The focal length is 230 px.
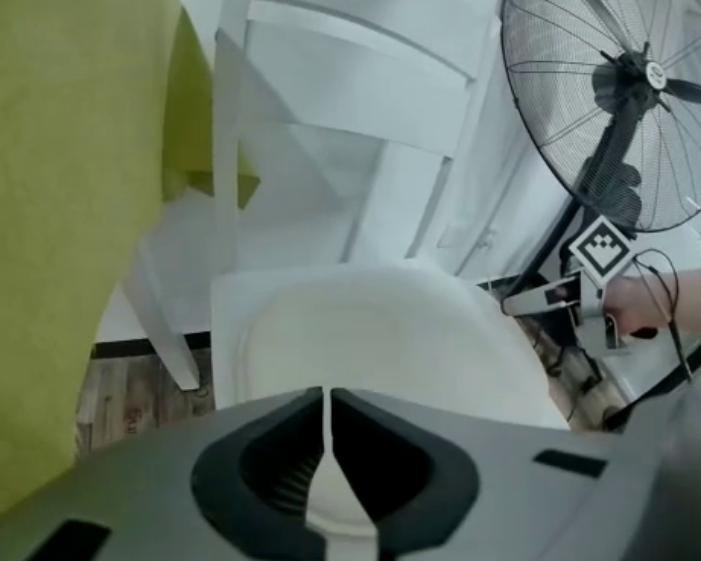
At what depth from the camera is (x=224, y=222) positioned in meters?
0.239

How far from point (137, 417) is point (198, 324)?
0.324 metres

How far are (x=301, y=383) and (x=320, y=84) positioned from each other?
0.305 meters

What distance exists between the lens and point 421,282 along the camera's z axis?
37.9 cm

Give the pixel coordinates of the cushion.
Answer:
[386, 353]

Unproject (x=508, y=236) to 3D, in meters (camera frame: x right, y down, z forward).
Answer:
(0.758, -0.203, 0.988)

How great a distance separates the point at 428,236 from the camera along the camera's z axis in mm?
418

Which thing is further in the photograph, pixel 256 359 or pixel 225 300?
pixel 225 300

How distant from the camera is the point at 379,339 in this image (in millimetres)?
270

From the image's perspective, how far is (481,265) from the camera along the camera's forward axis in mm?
1049

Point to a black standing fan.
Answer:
[630,66]

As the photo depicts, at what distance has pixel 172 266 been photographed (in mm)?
401

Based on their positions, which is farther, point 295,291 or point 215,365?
point 295,291

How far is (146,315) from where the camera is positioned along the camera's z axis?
0.309 meters

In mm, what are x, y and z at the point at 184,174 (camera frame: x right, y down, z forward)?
(-232, -152, 257)

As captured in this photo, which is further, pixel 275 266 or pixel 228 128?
pixel 275 266

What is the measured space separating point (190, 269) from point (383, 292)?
407 mm

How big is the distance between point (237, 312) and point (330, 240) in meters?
0.349

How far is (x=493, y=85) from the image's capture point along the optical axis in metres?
0.423
